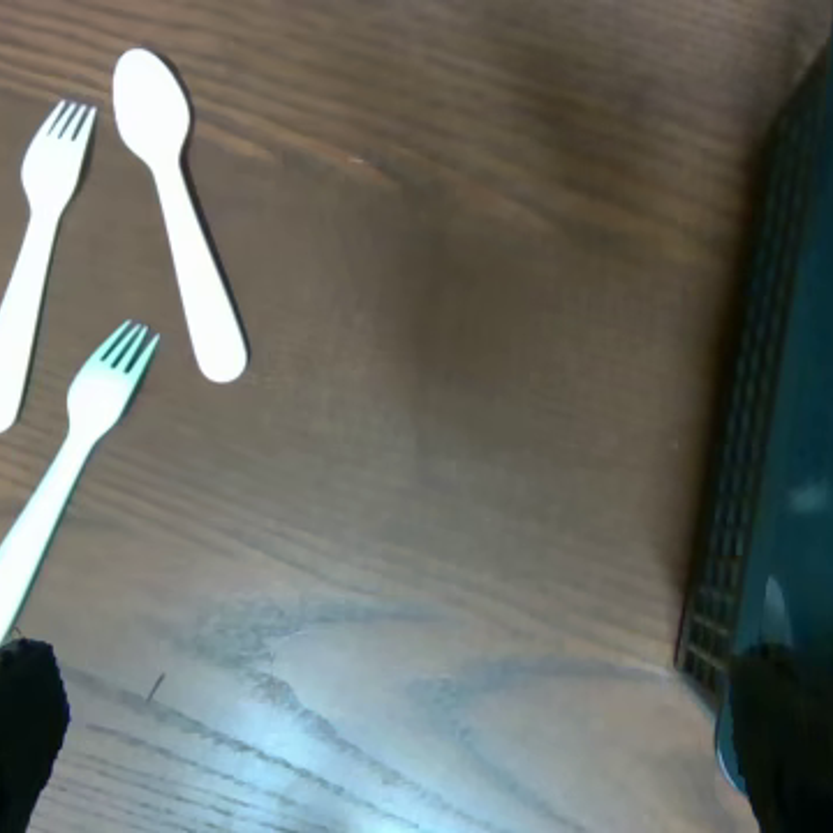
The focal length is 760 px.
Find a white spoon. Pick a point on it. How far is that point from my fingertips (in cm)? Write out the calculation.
Where the fingertips would meet: at (379, 684), depth ~ 9.5 cm
White spoon: at (153, 112), depth ~ 35.0 cm
Forward = object depth - fingertip depth = 35.0 - 9.5 = 25.5 cm
Right of the fingertips ~ -10.8 cm
Down from the fingertips ~ -17.7 cm
Distance = sqrt(forward**2 + right**2 + down**2) = sqrt(25.5**2 + (-10.8)**2 + (-17.7)**2) = 32.9 cm
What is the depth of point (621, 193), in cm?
34.5
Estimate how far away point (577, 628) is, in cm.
32.4
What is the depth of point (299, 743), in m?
0.322
